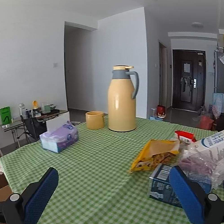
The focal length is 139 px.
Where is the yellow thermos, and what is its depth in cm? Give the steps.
Pixel: (122, 99)
Edge pixels: (107, 97), (136, 99)
Span in pixels = √((136 − 107)² + (99 − 97)²) = 29 px
Physical span ≈ 13.5 cm
Depth = focal length × physical span ÷ span in pixels = 139 × 13.5 ÷ 29 = 64.7 cm
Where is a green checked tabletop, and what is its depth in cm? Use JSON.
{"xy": [92, 180], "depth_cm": 34.1}
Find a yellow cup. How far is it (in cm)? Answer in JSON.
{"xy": [94, 119], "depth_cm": 69.0}
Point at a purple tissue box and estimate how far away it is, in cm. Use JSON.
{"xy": [59, 137], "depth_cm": 47.7}
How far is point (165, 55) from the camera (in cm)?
363.4
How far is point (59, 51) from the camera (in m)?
2.396
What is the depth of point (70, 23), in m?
2.396
